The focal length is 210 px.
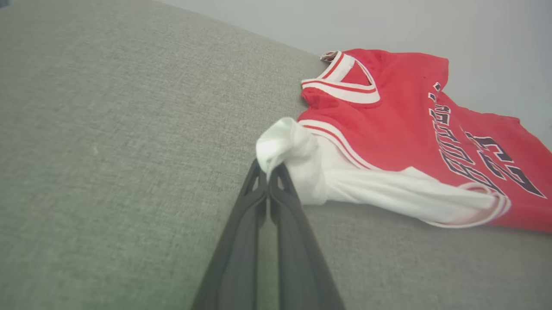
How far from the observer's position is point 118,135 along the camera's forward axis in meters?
0.128

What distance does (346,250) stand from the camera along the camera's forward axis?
0.402 ft

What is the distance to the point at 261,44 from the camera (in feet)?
0.906

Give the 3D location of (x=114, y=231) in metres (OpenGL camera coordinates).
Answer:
(-0.075, -0.040, -0.097)

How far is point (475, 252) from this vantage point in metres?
0.150

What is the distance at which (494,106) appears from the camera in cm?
52.7

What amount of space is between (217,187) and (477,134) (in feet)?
1.088

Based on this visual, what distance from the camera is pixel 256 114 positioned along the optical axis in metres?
0.174

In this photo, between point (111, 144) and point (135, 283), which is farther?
point (111, 144)

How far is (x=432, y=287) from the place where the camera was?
12.3cm

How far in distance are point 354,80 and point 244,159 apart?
173mm

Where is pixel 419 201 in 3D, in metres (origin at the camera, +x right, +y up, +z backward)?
(0.090, -0.034, -0.129)

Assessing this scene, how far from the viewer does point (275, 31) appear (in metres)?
0.452

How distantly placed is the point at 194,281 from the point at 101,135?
0.101 metres

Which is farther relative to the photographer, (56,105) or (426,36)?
(426,36)

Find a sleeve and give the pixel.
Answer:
(293, 146)

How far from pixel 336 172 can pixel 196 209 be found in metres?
0.086
